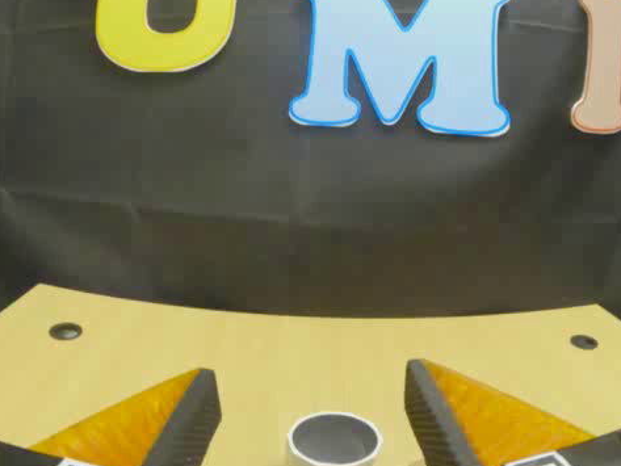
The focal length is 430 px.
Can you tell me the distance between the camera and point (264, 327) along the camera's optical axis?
2.217 feet

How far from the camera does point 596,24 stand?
0.55 meters

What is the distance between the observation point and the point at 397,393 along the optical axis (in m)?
0.52

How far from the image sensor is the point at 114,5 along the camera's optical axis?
0.56m

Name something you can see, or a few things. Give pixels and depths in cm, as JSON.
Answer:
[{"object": "pale wooden tabletop", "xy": [257, 355], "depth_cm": 58.9}, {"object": "black cloth back wall", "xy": [310, 223], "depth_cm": 69.0}, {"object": "white round cup", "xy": [332, 457], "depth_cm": 32.3}]

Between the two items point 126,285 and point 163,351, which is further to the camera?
point 126,285

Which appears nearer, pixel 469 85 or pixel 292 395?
pixel 292 395

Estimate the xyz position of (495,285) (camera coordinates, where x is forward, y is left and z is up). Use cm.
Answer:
(72.7, -34.3, -11.9)

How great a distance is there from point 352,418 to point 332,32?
23.48 inches

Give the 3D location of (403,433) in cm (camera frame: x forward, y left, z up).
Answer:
(43.4, -10.7, -27.0)

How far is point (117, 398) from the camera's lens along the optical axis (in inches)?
17.32

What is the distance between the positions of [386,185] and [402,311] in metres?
0.26

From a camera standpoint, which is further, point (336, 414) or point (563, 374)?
point (563, 374)

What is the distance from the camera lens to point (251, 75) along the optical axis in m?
0.62

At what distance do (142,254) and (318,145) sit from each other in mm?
376

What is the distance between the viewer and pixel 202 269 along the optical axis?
2.342ft

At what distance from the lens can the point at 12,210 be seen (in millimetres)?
674

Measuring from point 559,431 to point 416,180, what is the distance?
0.62m
